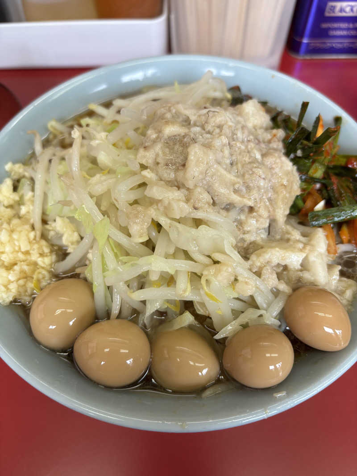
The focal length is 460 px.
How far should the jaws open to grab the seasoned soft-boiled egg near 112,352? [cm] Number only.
2.8
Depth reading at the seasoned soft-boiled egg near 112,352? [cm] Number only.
19.0
